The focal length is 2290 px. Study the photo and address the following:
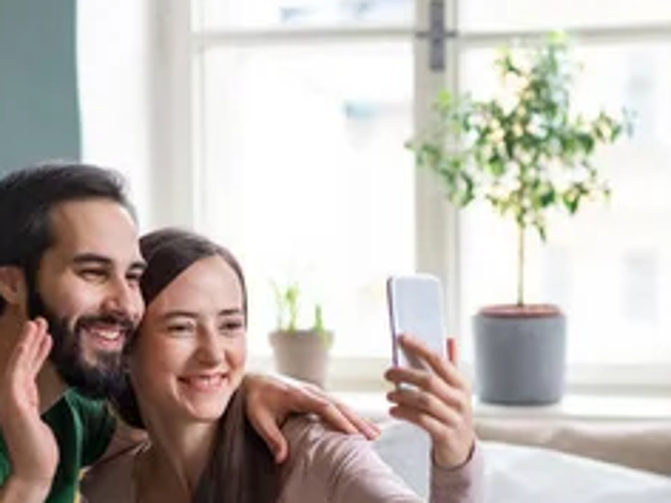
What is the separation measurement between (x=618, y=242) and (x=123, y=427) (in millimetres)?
1759

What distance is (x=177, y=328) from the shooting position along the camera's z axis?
2628mm

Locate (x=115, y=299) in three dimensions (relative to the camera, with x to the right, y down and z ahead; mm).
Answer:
(-243, 53, 2523)

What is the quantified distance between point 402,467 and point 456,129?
0.81 metres

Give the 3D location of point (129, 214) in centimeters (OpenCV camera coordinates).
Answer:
(-23, -4, 257)

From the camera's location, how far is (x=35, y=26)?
4.22m

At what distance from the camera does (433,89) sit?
4372 millimetres

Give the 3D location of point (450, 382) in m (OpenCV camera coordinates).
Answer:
(0.12, 0.14, 2.39)

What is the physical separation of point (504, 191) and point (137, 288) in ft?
5.86

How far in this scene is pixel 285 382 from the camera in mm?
2677

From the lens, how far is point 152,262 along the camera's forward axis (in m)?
2.66

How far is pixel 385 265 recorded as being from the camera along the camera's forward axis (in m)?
4.43

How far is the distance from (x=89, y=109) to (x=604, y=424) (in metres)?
1.11

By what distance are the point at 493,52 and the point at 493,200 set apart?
0.39 m

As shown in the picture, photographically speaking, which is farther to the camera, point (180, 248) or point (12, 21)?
point (12, 21)

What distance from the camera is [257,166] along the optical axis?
4.52m

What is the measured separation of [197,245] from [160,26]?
6.20 feet

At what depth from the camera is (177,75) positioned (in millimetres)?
4491

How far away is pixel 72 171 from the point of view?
8.41 ft

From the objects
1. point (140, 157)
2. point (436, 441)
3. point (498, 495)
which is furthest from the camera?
point (140, 157)

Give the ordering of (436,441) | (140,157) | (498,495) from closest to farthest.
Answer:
(436,441) → (498,495) → (140,157)

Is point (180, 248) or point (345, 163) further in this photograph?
point (345, 163)
